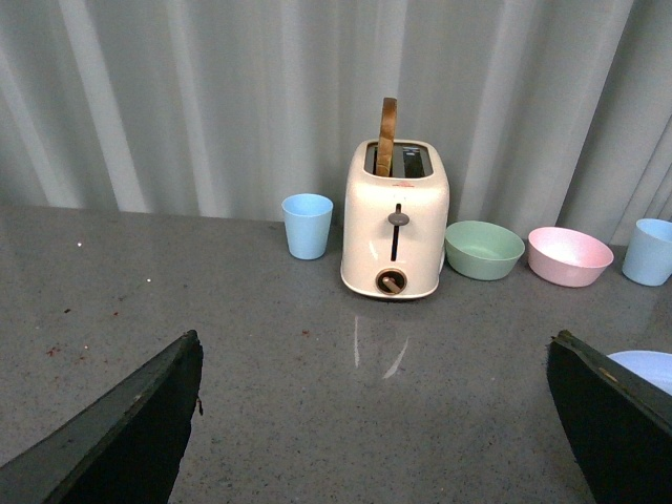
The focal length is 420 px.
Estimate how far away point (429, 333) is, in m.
0.53
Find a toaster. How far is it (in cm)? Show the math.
Location: (395, 217)
Endpoints: (344, 214), (446, 224)
Size in the image = sqrt((446 - 344)^2 + (224 - 214)^2) = 102 px
Physical size: about 12.6 cm
Depth = focal length * physical size / size in the image = 420 * 12.6 / 102 = 51.9 cm
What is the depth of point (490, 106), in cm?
61.7
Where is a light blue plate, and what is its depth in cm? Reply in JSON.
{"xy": [649, 364], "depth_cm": 44.7}
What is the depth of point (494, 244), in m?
0.70
